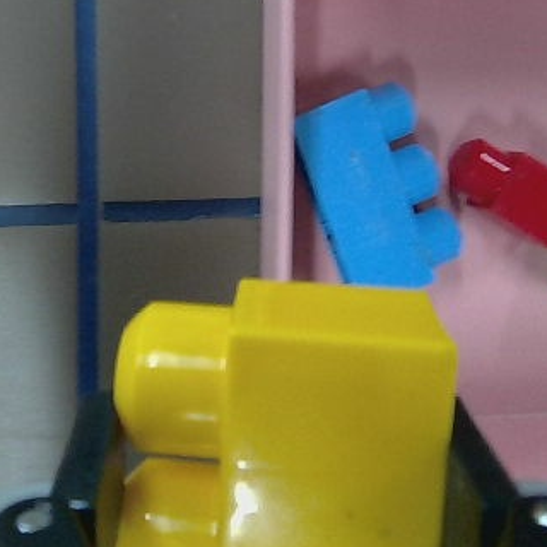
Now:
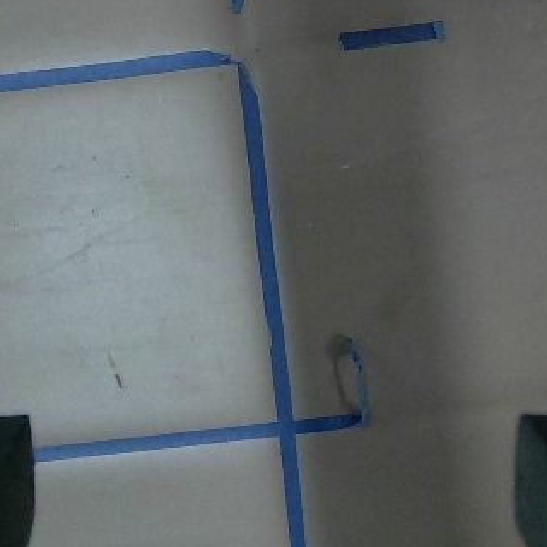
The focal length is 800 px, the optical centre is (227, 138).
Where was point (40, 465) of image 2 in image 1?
out of view
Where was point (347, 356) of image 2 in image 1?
out of view
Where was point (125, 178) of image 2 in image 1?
out of view
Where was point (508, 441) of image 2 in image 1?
out of view
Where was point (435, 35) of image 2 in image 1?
out of view
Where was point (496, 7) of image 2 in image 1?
out of view
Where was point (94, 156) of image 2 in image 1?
out of view
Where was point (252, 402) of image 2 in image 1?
out of view
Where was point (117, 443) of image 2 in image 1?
out of view
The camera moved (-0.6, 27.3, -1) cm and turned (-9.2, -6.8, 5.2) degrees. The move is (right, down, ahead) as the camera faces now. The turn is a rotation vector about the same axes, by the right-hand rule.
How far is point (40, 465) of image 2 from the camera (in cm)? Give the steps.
Same point in image 1: out of view, so can't triangulate
Estimated depth ≈ 53.2 cm
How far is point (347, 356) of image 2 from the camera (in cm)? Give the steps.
Same point in image 1: out of view, so can't triangulate
Estimated depth ≈ 52.1 cm
